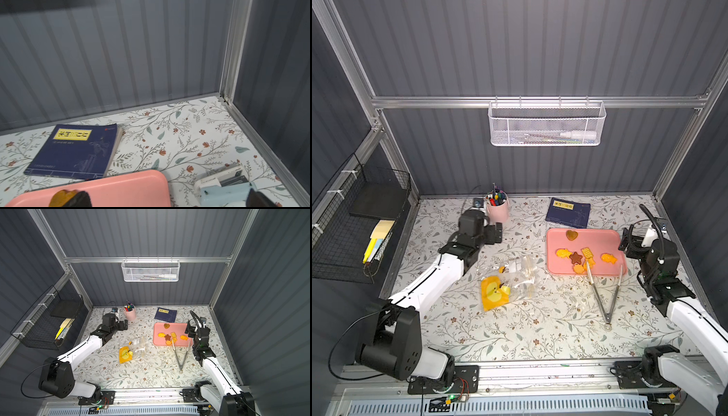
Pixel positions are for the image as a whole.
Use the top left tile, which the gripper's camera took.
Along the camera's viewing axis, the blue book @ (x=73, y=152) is 38.2 centimetres out.
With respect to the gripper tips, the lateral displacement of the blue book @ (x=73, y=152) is 23.1 centimetres to the left.
